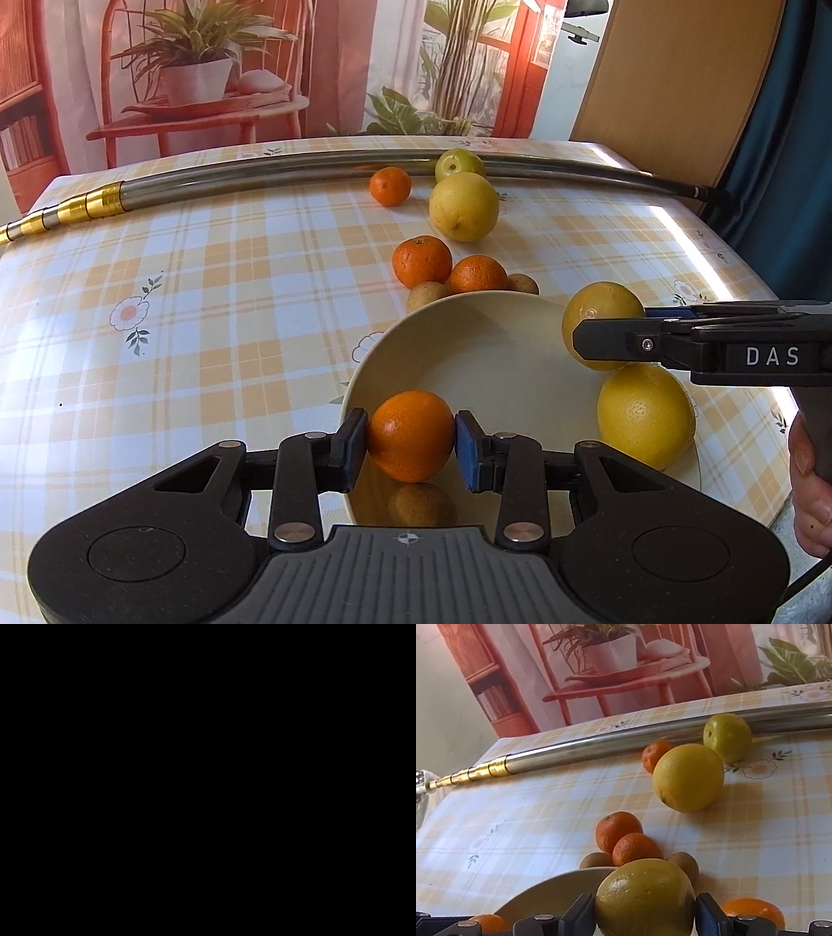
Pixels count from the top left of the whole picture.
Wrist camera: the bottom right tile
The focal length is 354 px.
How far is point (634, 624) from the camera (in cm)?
69.6
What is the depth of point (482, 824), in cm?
41.9
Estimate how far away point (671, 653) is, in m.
0.72
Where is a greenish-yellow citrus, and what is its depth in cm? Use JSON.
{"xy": [645, 907], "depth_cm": 11.8}
